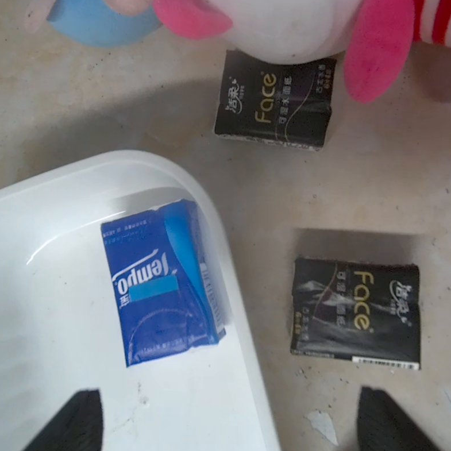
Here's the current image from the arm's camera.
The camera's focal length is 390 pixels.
In this image, the depth of the blue packet located at (168, 309) is roughly 197 millimetres.
Relative to the camera, the white plastic rounded tub sits at a depth of 242 millimetres.
The blue packet located at (168, 309) measures 51 millimetres across.
